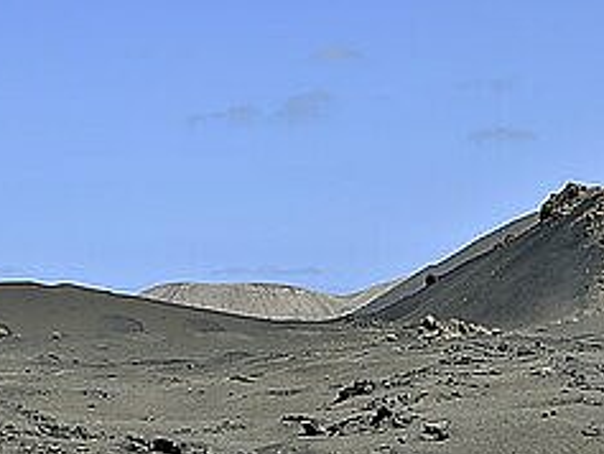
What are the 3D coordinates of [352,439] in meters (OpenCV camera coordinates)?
(0.40, 1.66, 13.93)

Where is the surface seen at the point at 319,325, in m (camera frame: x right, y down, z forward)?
(0.37, 2.06, 37.50)

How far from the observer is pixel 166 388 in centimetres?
2224

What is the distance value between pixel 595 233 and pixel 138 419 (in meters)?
17.4

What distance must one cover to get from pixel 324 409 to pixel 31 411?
297cm

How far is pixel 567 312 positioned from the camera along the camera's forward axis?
30270 millimetres

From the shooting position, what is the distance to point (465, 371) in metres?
19.3

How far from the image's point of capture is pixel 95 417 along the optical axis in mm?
18800

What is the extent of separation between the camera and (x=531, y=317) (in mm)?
31175

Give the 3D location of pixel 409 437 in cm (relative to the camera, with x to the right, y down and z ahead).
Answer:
(81, 159, 1350)

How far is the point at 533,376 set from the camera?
18002mm

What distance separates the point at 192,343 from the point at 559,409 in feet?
62.6

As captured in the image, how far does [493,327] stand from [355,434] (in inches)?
672

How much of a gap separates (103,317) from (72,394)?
14707 millimetres

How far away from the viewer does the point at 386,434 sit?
13.9m

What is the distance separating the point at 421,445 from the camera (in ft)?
43.2

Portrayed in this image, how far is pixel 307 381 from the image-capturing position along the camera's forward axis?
22117mm

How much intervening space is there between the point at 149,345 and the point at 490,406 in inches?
689
